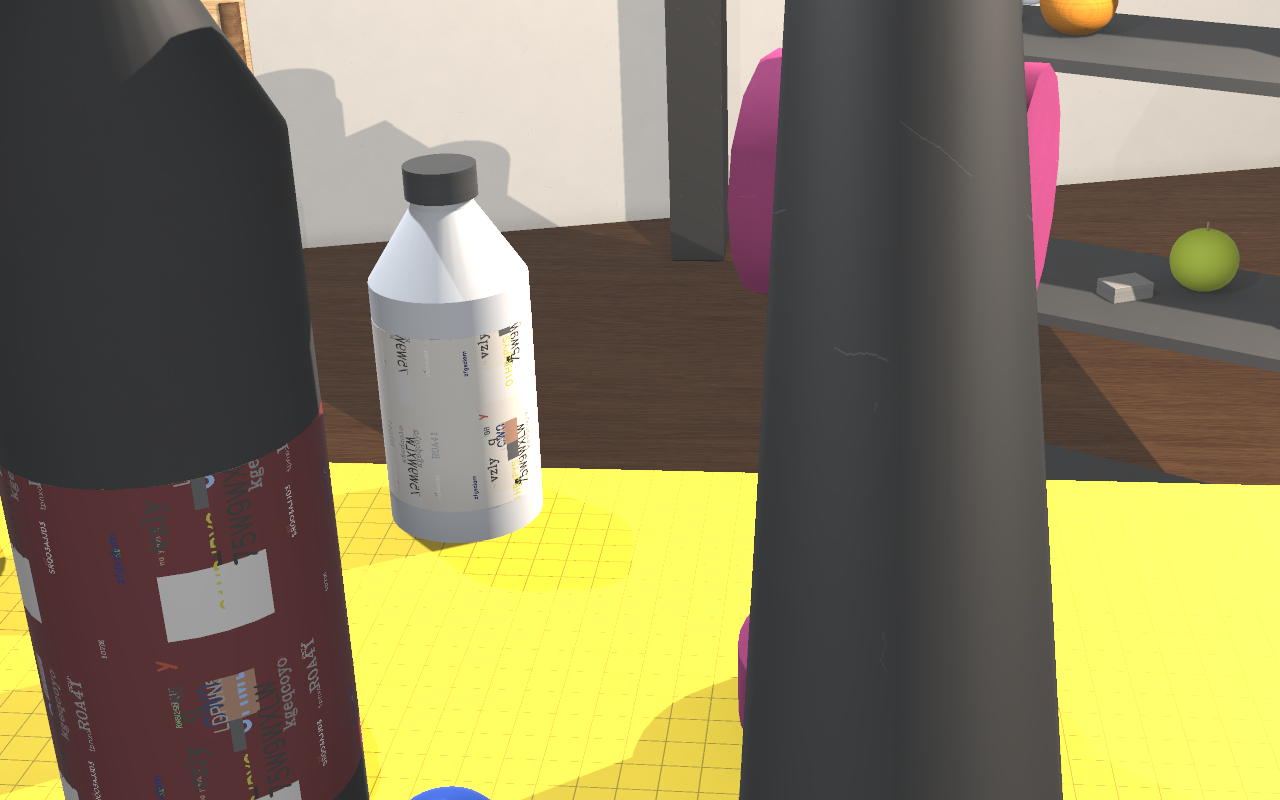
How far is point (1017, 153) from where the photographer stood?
0.367 meters

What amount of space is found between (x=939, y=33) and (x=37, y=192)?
0.209 metres

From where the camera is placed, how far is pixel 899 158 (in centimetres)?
35.1

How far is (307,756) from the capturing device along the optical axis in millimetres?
472

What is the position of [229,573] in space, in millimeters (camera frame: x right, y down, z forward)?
(-107, 45, 436)

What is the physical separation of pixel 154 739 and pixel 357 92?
341.5 cm

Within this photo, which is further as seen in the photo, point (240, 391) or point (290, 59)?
point (290, 59)

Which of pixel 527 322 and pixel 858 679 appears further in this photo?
pixel 527 322

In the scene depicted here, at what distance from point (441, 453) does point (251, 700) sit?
0.245 m

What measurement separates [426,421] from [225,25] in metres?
1.726

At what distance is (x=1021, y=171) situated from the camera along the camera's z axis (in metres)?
0.366

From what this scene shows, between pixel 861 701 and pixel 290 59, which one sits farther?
pixel 290 59

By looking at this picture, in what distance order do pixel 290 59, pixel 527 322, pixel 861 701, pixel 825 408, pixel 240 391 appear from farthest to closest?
pixel 290 59 > pixel 527 322 > pixel 240 391 > pixel 825 408 > pixel 861 701

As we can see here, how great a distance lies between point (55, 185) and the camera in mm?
386

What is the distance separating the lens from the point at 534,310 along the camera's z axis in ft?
11.309

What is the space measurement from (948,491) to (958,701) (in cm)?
4.1

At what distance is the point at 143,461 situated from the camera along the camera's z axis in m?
0.416

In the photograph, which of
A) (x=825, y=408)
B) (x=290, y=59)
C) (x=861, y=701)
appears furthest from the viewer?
(x=290, y=59)

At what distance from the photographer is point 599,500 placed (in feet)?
2.421

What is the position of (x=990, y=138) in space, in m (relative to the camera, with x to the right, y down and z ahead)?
(0.076, -0.056, 0.360)

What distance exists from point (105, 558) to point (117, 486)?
0.022 metres

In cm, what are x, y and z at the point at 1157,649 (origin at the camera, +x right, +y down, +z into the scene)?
(19.1, 9.2, 61.6)

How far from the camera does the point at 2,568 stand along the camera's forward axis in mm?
700
